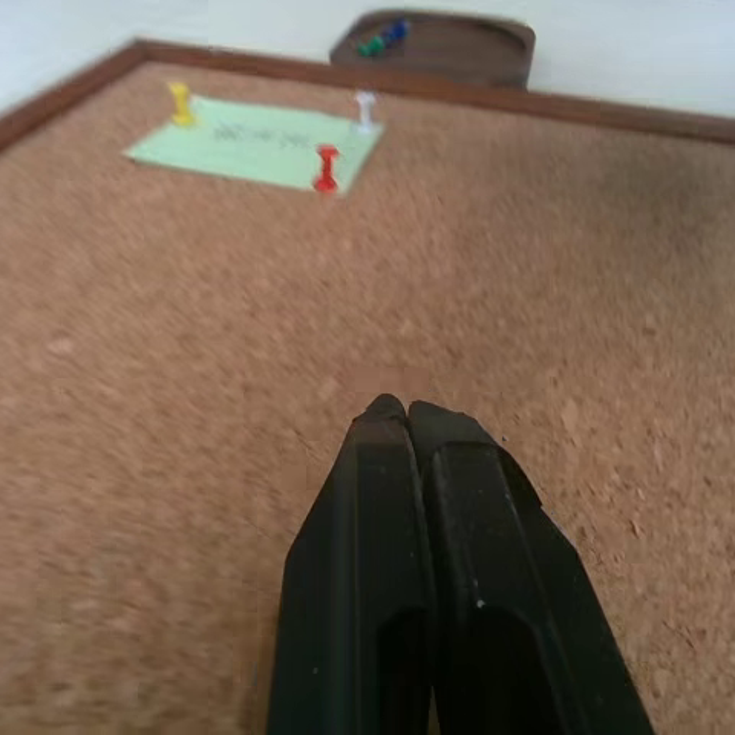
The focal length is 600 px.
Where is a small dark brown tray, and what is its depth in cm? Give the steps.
Location: (472, 49)
Edge pixels: (346, 32), (531, 57)
Apparent size = √((531 − 346)² + (57 − 32)²) = 187 px
Physical size ≈ 8.8 cm
Distance from the camera = focal length × physical size ÷ apparent size = 600 × 8.8 ÷ 187 = 28.2 cm
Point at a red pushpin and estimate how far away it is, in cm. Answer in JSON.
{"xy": [326, 182], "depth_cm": 18.1}
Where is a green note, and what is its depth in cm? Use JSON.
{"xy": [265, 144], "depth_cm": 20.2}
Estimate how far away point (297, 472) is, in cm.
11.1
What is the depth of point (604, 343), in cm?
13.5
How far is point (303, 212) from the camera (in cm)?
17.3
